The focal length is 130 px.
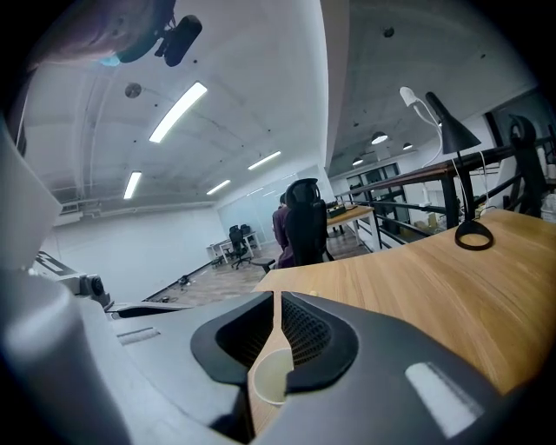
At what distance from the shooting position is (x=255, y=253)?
4190 millimetres

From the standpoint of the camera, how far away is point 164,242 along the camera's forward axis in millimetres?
3490

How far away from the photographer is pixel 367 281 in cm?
30.9

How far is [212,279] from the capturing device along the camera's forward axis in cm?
307.2

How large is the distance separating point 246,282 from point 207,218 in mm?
4037

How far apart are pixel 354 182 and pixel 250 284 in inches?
215.85

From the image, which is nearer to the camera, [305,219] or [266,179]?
[305,219]

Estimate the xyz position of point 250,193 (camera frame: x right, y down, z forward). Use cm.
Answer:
(-106.5, -123.1, 494.5)

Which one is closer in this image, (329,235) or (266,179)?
(329,235)

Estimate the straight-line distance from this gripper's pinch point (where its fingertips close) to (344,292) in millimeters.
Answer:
309

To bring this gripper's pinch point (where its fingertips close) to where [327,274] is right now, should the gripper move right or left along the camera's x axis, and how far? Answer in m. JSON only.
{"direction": "right", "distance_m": 0.184}

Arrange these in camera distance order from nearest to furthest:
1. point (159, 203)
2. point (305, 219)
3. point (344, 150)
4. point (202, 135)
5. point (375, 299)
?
point (375, 299) < point (305, 219) < point (202, 135) < point (159, 203) < point (344, 150)

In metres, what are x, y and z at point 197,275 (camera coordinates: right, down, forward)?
(-2.603, 1.651, 3.697)

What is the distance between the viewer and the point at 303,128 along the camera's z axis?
3.564m

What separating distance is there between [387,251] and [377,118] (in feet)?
16.683

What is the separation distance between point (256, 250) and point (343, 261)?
4198 mm

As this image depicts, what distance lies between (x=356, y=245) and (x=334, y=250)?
1.284ft

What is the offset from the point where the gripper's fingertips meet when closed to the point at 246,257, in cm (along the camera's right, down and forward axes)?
(-98.6, 97.1, 385.9)

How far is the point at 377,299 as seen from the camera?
0.237m

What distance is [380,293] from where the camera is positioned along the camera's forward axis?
24.8cm

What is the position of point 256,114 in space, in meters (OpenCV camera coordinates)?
(-0.505, -2.632, 2.542)

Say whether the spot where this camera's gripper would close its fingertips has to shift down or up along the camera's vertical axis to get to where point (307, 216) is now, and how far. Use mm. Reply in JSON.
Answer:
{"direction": "up", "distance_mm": 105}

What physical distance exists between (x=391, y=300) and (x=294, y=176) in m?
4.650

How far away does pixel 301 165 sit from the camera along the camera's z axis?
4.316m

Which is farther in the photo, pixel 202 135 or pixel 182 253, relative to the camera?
pixel 182 253

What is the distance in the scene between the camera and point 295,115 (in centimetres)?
291.8

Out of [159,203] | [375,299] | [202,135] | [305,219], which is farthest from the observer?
[159,203]
